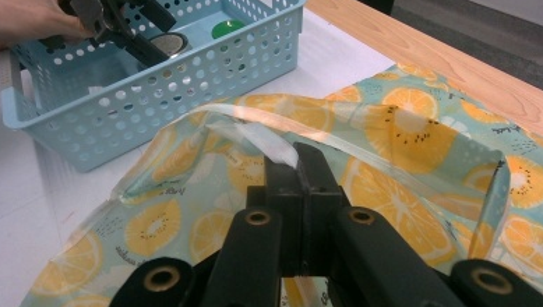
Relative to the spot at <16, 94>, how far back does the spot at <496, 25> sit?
Close to 1.144 meters.
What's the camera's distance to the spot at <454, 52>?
Close to 0.388 meters.
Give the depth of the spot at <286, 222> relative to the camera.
Roughly 0.082 meters from the viewpoint.
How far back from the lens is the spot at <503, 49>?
I'd estimate 1.330 meters.
